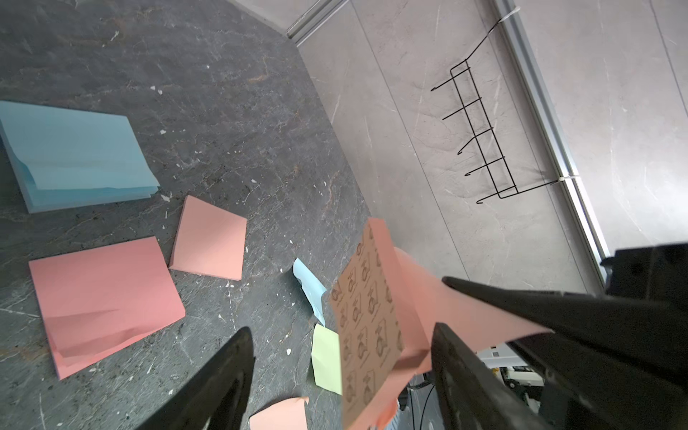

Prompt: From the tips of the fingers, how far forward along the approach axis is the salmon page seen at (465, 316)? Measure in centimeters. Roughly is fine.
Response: 1

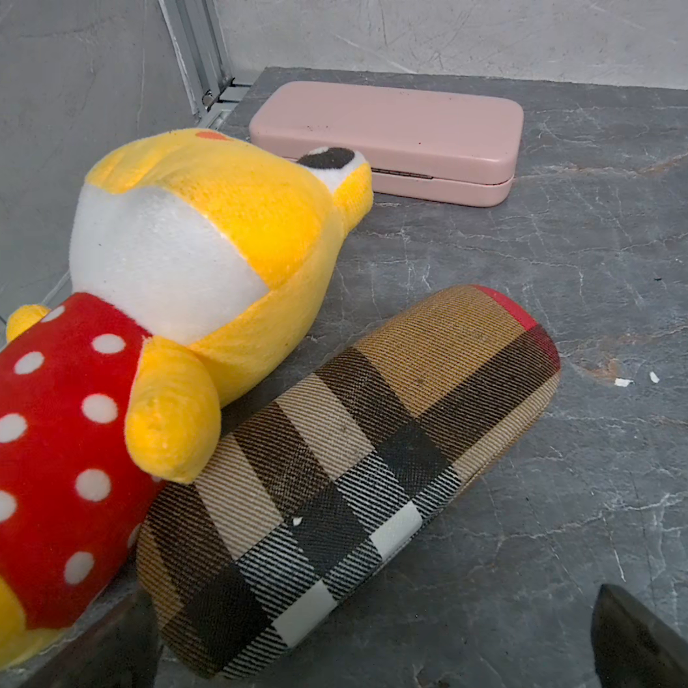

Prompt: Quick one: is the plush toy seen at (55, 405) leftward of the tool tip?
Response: Yes

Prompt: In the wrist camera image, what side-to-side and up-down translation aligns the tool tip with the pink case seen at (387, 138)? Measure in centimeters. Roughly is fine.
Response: right 1, then up 9

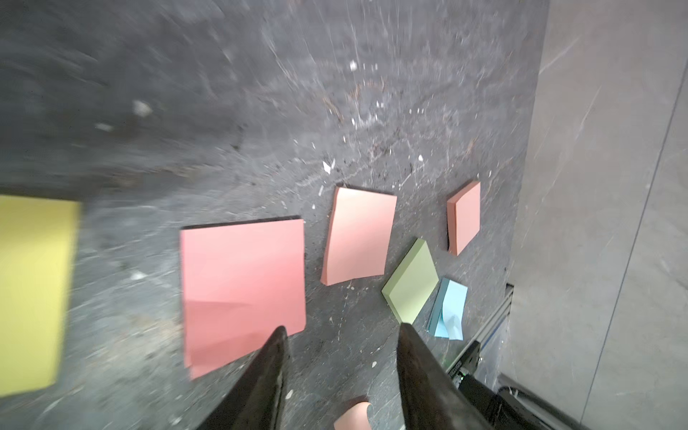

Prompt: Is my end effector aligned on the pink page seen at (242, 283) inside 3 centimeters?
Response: No

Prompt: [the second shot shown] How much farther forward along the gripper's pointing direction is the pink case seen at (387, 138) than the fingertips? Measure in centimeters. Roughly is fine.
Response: 21

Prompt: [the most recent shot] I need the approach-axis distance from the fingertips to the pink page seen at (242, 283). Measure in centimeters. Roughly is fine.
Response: 5

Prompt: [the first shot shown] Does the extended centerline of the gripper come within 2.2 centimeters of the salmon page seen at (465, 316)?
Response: No

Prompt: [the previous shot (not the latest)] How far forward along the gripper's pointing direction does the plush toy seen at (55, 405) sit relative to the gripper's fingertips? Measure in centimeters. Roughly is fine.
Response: 4

